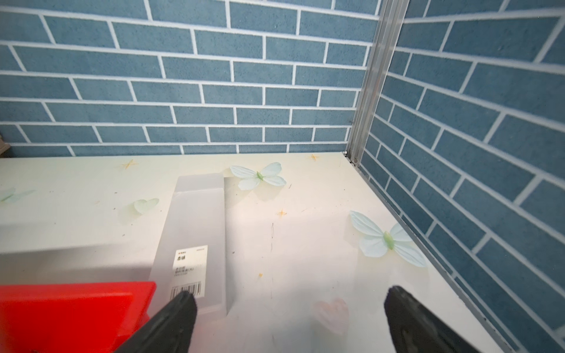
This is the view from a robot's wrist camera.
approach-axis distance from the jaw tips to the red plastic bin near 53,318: 0.9in
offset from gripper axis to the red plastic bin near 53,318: left by 6.6in and down by 2.2in
